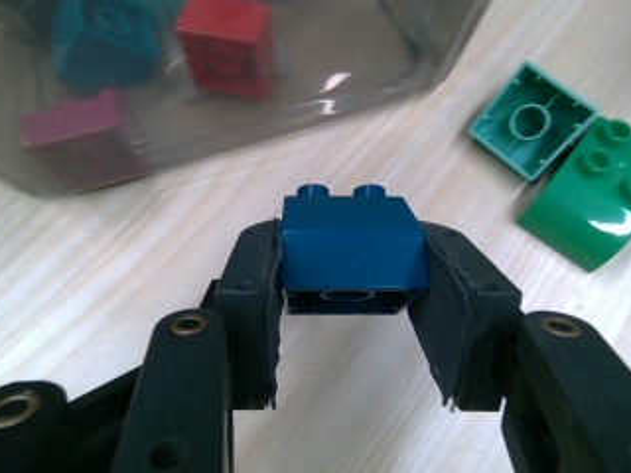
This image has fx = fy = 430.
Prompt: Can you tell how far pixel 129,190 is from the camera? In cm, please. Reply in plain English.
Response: 17.2 cm from the camera.

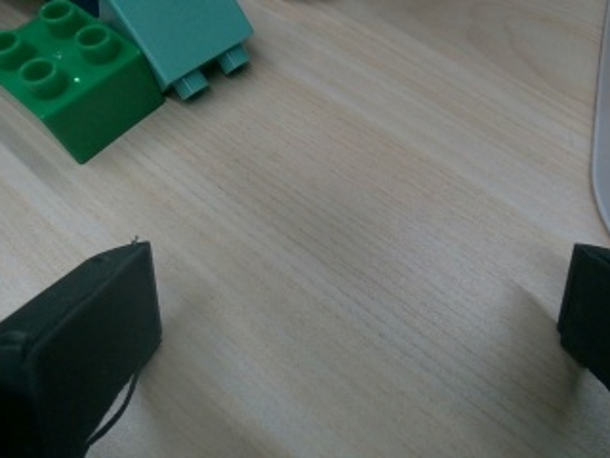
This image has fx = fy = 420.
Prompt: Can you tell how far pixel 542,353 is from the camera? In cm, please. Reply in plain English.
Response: 9.3 cm from the camera.

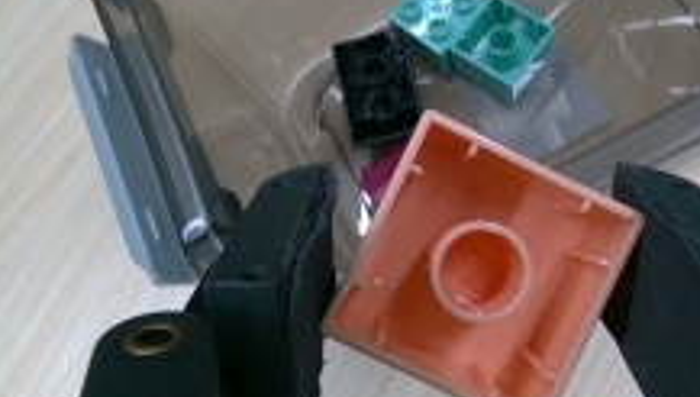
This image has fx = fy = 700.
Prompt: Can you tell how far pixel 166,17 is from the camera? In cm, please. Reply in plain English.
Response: 23.8 cm from the camera.

